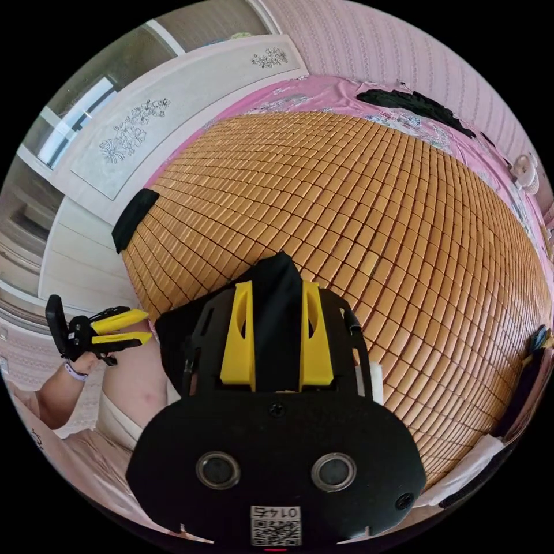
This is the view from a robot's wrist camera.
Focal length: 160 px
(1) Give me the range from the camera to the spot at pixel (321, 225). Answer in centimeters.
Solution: 28 cm
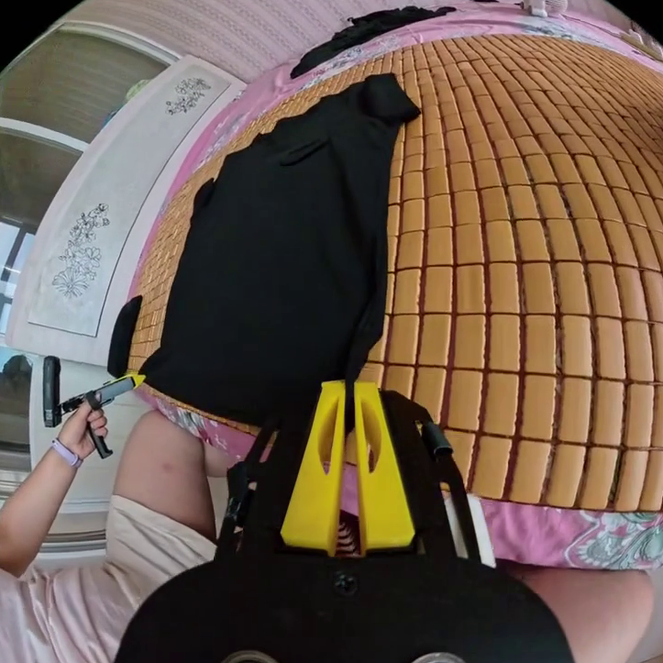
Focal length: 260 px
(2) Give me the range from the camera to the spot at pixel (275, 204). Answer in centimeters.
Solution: 32 cm
